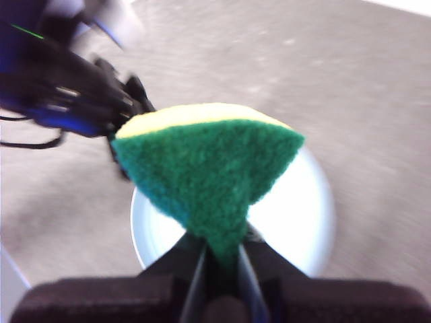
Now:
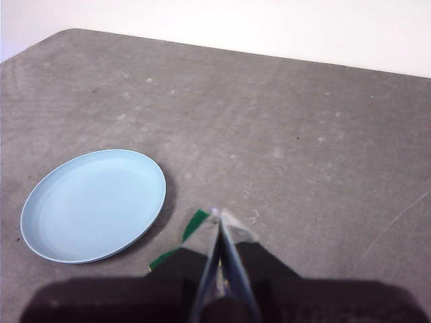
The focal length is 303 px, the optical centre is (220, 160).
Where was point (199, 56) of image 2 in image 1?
[356, 13]
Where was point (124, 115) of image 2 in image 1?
[259, 87]
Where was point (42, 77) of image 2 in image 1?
[173, 24]
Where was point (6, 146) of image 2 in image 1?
hidden
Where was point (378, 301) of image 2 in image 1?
on the gripper
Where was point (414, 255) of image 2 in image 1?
out of view
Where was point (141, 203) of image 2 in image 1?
[272, 212]
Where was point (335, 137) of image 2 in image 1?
out of view
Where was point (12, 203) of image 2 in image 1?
hidden
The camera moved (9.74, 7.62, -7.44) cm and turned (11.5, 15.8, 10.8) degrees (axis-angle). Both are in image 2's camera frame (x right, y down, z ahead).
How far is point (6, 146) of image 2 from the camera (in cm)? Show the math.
In image 1: hidden, so can't triangulate
Estimated depth ≈ 56.5 cm
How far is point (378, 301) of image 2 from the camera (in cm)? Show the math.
In image 1: it moves with the camera, so can't triangulate
Estimated depth ≈ 5.4 cm
